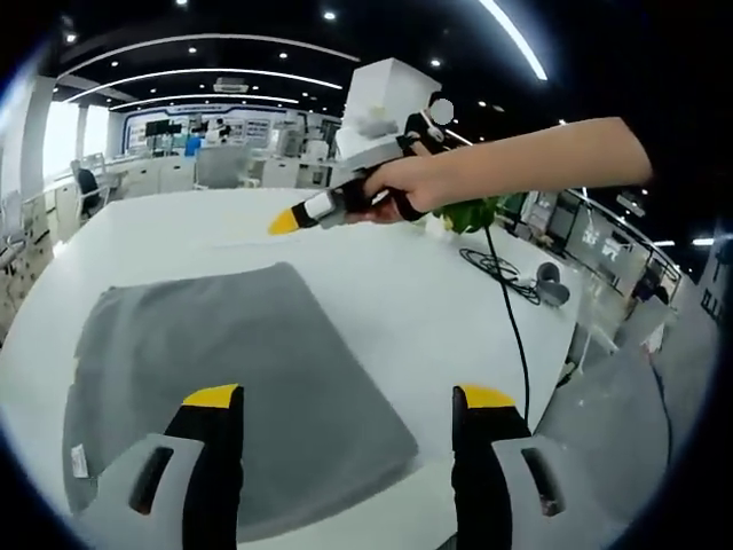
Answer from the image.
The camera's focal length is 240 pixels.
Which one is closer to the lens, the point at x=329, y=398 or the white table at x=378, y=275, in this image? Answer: the point at x=329, y=398
